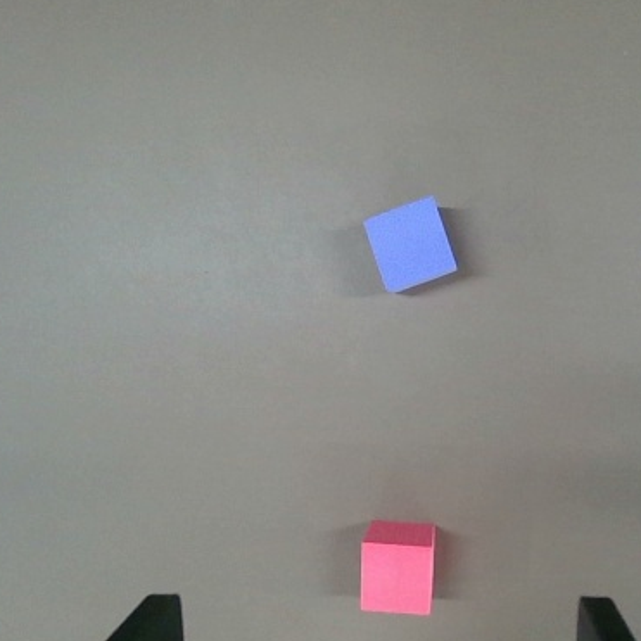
Prompt: How wide do my fingers need to spread to hold the purple-blue cube at 408,244?
[A] 6.3 cm
[B] 13.2 cm
Response: [A]

Prompt: the pinkish-red cube at 398,571 how wide
[A] 11.4 cm
[B] 2.0 cm
[C] 6.4 cm
[D] 3.6 cm
Response: [C]

Prompt: What's the z-distance of the pinkish-red cube at 398,571 from the camera?
[A] 37.4 cm
[B] 57.5 cm
[C] 24.3 cm
Response: [B]

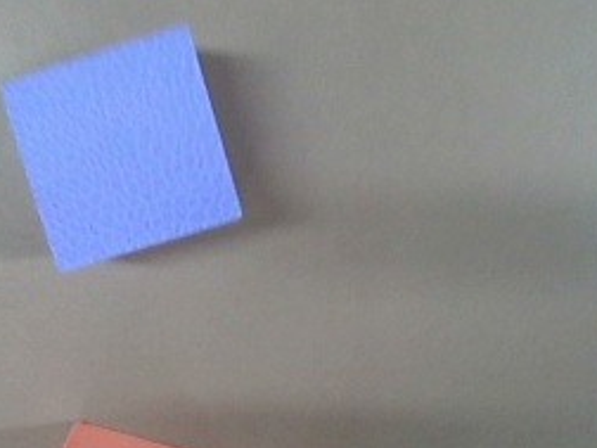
Prompt: What's the z-distance of the purple-blue cube from the camera?
[A] 86.2 cm
[B] 49.1 cm
[C] 28.0 cm
Response: [C]

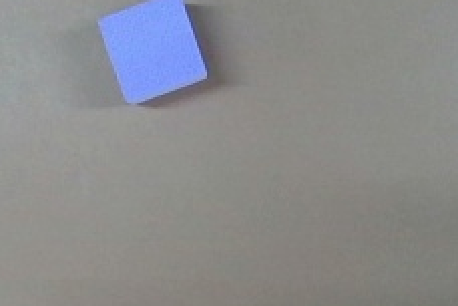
Prompt: What's the z-distance of the purple cube from the camera?
[A] 12.5 cm
[B] 54.0 cm
[C] 6.0 cm
[D] 25.9 cm
Response: [B]

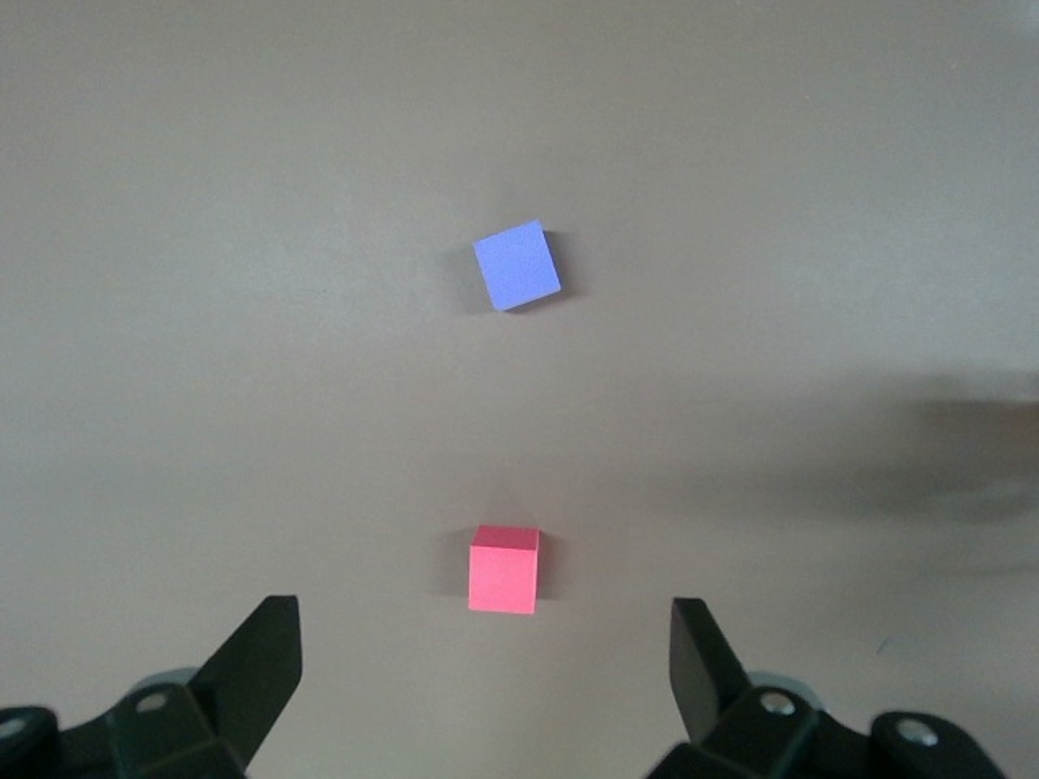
Prompt: What's the z-distance of the purple-blue cube at 517,265 from the camera?
[A] 53.9 cm
[B] 99.7 cm
Response: [A]

